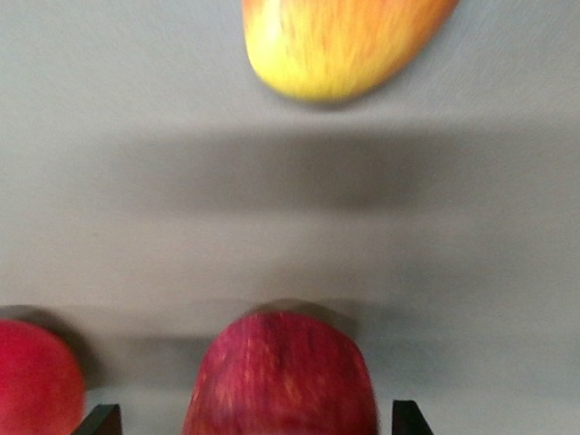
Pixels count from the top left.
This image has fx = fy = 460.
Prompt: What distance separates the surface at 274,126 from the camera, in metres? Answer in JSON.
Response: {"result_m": 0.165}

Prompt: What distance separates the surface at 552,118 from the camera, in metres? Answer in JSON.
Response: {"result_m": 0.154}

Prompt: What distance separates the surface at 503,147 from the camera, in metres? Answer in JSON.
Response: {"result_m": 0.159}

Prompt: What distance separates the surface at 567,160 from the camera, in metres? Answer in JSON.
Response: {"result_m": 0.158}

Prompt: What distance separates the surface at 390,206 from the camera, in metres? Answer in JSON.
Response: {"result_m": 0.169}

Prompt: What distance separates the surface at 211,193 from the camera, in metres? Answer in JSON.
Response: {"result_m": 0.175}

